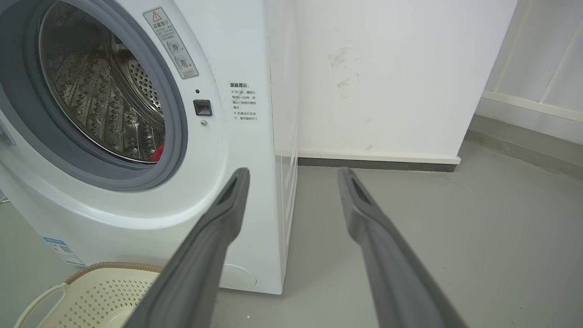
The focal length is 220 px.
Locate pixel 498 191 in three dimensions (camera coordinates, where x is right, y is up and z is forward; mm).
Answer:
(818, -116, 843)

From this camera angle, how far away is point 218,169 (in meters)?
0.354

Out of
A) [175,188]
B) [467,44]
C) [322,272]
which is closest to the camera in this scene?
[175,188]

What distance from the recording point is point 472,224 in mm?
715

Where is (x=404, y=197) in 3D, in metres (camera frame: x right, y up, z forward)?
(0.433, -0.135, 0.837)

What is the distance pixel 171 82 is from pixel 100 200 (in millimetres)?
325

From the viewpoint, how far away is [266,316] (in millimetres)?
515

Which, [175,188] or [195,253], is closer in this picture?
[195,253]

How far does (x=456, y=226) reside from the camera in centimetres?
71.4

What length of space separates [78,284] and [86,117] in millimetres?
406

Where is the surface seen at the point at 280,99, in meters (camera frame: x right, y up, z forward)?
(-0.014, 0.094, 0.342)

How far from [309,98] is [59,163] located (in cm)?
73.3

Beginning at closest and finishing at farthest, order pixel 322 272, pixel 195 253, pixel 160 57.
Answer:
pixel 195 253 < pixel 160 57 < pixel 322 272

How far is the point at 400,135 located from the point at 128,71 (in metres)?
0.999

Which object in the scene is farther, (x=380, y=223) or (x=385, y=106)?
(x=385, y=106)

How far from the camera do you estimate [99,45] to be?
0.611 metres

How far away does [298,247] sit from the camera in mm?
674

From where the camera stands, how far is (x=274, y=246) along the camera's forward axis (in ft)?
1.402

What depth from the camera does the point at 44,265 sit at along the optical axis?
608 millimetres

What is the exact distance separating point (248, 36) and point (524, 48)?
148.4 centimetres

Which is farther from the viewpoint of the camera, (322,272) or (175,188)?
(322,272)

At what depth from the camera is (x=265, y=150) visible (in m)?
0.312

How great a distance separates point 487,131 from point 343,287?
1199mm
